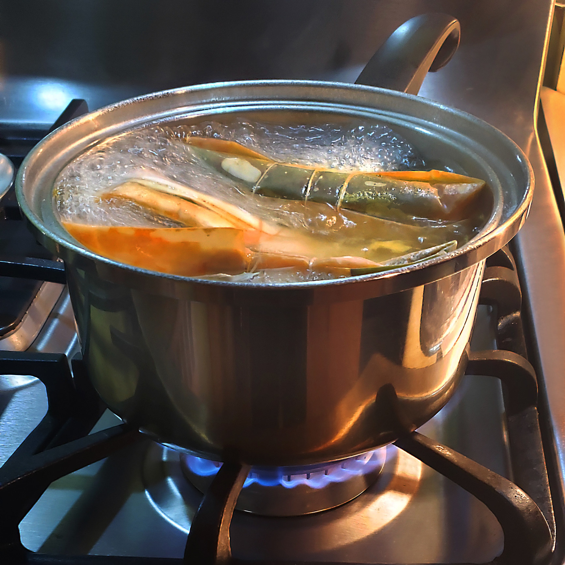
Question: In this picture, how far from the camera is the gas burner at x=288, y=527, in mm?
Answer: 406 millimetres

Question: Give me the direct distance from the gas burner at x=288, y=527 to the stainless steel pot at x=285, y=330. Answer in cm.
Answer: 12.4 centimetres

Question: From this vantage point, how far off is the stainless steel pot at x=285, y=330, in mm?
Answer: 330 millimetres

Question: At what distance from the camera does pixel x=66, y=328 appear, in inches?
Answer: 20.4 inches

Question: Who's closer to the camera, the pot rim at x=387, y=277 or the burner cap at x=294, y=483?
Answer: the pot rim

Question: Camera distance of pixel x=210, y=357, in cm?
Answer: 34.0 centimetres

